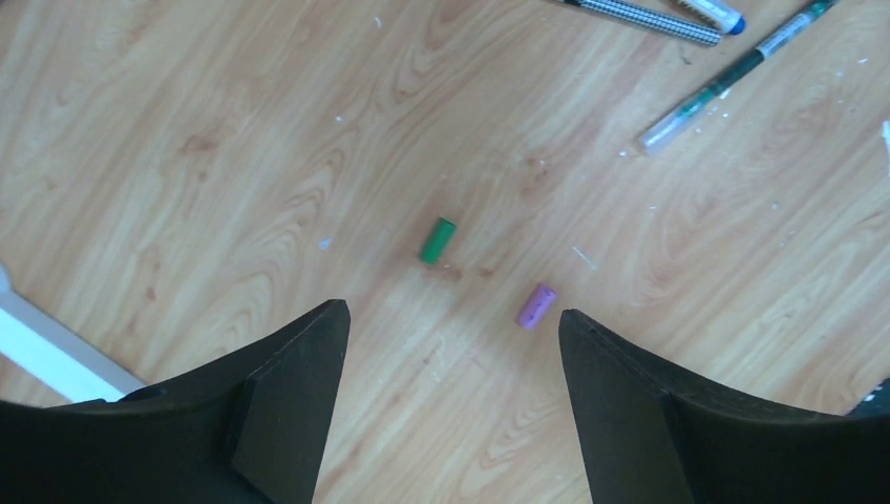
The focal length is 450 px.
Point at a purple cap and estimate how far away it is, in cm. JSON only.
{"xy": [542, 298], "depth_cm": 29.7}
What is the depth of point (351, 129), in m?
0.294
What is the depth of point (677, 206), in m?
0.290
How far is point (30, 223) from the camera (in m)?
0.319
